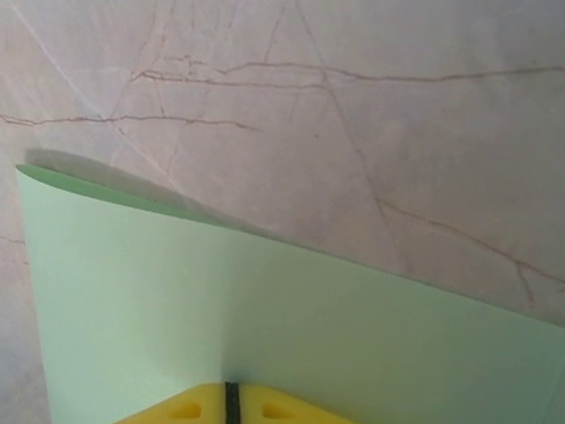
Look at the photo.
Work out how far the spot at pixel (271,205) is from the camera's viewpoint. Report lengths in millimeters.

Maybe 75 mm.

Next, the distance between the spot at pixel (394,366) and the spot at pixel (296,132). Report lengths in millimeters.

Around 36 mm, point to point.

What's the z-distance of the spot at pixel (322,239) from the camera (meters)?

I'd say 0.073 m.

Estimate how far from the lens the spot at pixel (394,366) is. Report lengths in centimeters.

Close to 7.5 cm.

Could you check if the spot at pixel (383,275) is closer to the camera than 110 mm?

Yep

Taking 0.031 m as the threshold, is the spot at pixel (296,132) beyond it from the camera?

Yep

